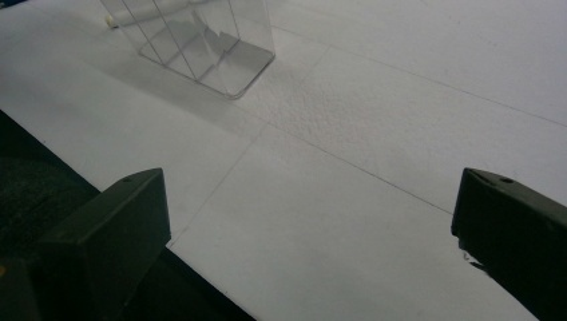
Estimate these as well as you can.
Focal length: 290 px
depth of the surface at [388, 134] - 198 mm.
depth to the surface at [228, 254] - 173 mm.
depth at the organizer at [201, 40] - 181 mm.
distance from camera to the surface at [70, 95] - 260 mm.
